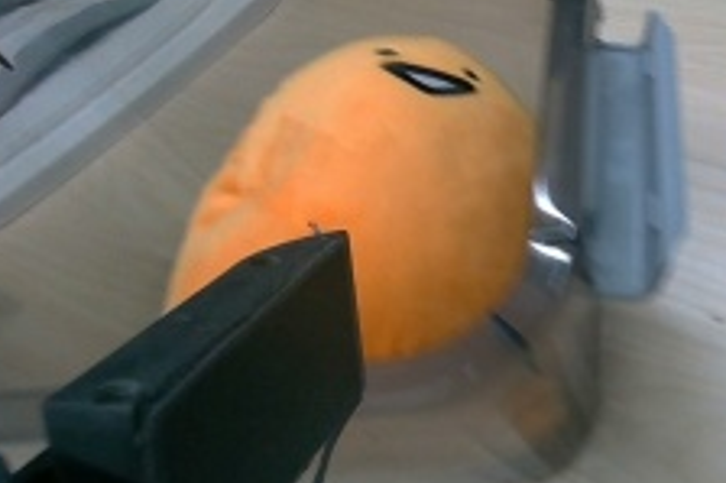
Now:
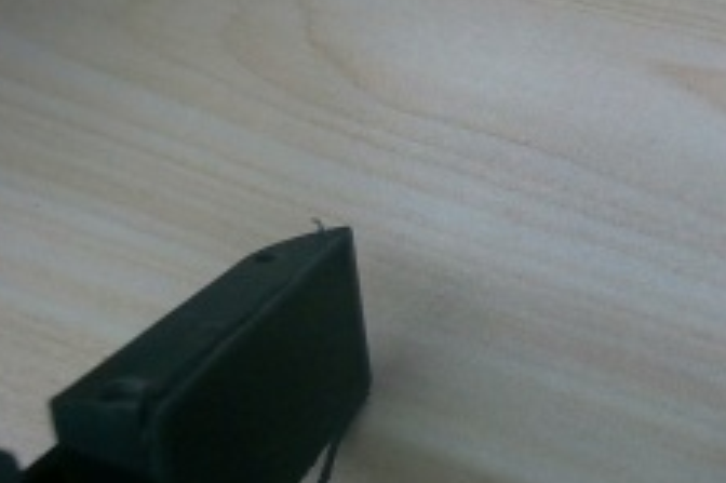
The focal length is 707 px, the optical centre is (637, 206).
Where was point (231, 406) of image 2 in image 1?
on the gripper
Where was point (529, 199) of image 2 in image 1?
out of view
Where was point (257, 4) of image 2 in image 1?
out of view
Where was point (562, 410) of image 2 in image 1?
out of view
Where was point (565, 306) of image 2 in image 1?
out of view
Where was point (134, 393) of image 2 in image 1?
on the gripper
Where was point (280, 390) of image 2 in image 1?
on the gripper
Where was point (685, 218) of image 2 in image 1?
out of view
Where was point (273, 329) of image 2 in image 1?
on the gripper
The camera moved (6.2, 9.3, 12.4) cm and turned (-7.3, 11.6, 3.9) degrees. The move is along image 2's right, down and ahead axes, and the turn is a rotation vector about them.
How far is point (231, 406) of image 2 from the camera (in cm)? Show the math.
In image 1: it moves with the camera, so can't triangulate
Estimated depth ~ 5.9 cm
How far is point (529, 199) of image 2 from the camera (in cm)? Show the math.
In image 1: out of view, so can't triangulate
Estimated depth ~ 11.1 cm
